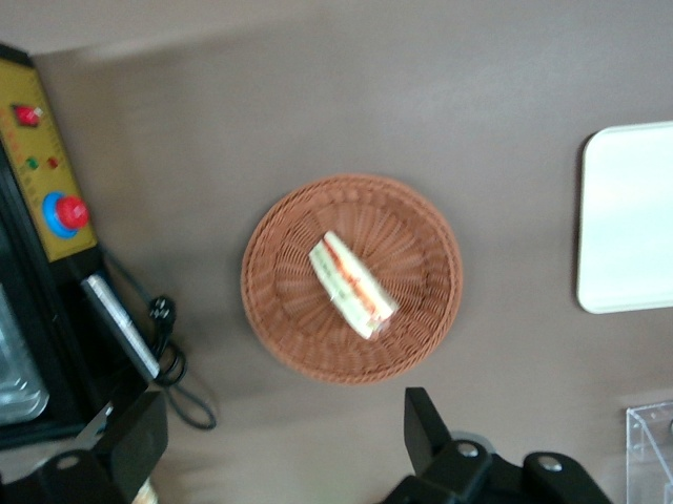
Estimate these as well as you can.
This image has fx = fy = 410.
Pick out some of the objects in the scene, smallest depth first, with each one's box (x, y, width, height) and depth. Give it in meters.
1. clear plastic container: [0, 285, 48, 141]; 0.452 m
2. wrapped sandwich: [309, 231, 90, 109]; 0.498 m
3. black power cord: [102, 247, 115, 183]; 0.561 m
4. brown wicker basket: [242, 174, 221, 210]; 0.569 m
5. white tray: [577, 122, 96, 191]; 0.592 m

